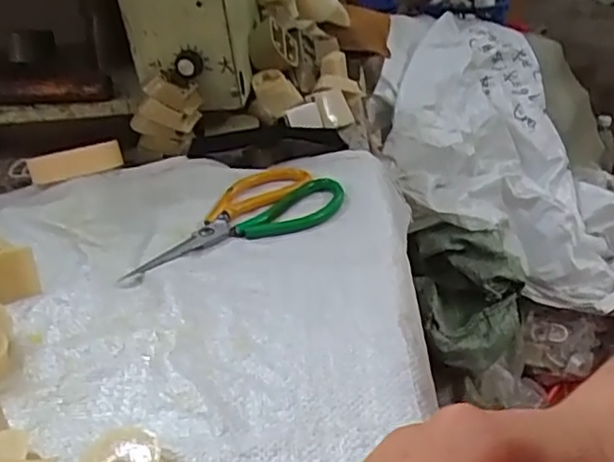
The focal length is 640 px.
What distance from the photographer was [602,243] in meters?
1.154

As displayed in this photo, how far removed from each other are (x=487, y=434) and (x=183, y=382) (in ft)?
0.812

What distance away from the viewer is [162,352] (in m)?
0.395

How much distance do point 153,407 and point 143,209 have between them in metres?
0.236

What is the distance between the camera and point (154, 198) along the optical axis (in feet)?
1.890

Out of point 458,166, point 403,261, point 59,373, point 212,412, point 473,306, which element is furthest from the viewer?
point 458,166

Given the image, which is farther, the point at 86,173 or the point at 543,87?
the point at 543,87

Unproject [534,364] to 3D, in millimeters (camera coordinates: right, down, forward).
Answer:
(416, 243, 1142)

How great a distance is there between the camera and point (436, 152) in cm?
111.0

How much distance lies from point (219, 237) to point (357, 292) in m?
0.132

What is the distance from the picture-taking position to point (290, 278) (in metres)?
0.463

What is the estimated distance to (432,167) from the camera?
1.154 metres

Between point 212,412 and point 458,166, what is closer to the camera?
point 212,412

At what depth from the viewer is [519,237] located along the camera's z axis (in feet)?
3.736

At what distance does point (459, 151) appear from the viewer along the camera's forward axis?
115.0 centimetres

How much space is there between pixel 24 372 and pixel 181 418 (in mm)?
116

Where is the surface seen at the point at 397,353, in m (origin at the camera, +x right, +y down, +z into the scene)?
(0.056, 0.075, 0.389)

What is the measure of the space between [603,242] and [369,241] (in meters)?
0.822

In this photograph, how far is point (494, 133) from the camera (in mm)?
1216

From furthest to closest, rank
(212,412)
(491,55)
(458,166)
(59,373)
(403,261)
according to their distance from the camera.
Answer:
(491,55)
(458,166)
(403,261)
(59,373)
(212,412)

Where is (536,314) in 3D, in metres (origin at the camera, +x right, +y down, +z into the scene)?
(0.422, 0.154, 1.148)

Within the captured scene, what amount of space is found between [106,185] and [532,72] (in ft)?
3.646

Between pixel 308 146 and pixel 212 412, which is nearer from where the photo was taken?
pixel 212 412
